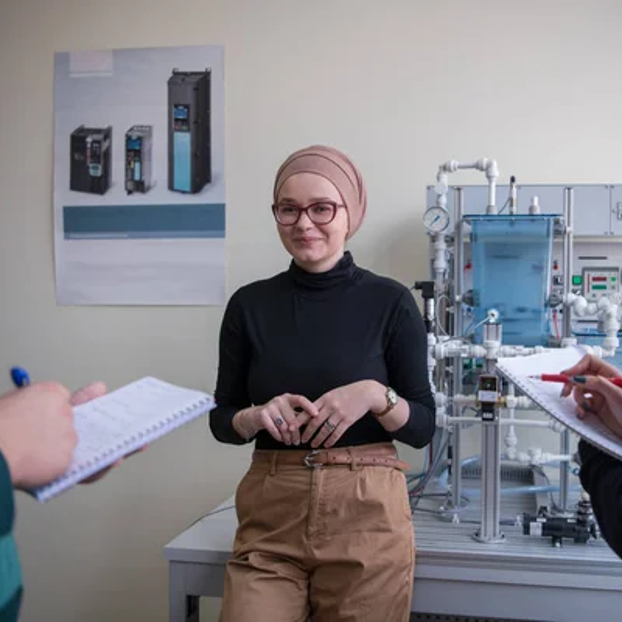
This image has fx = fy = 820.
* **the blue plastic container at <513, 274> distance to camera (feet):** 7
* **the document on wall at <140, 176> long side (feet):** 3
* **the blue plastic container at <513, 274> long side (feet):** 1
